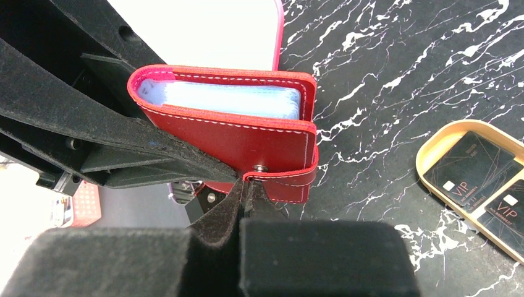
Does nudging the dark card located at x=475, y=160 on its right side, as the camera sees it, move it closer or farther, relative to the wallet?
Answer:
closer
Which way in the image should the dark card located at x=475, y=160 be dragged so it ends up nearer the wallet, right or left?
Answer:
left
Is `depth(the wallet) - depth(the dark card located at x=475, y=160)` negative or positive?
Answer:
negative
